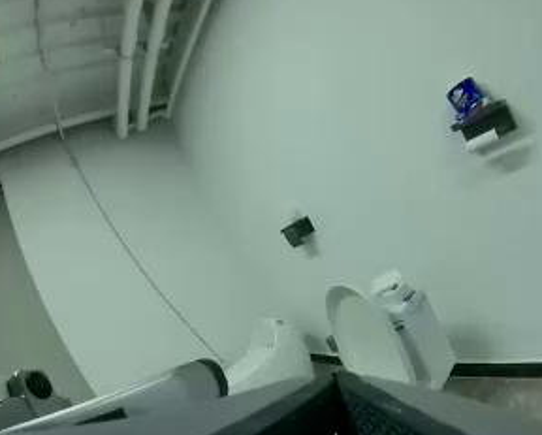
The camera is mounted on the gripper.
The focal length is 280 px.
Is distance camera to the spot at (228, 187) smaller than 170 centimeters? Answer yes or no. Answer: No.
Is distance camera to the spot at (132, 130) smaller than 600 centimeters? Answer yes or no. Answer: Yes.
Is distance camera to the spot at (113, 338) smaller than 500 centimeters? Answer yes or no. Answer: Yes.
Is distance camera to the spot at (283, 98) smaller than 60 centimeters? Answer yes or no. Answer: No.
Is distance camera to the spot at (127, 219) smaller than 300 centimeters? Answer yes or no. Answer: Yes.
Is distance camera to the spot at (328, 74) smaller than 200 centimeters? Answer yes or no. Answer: Yes.
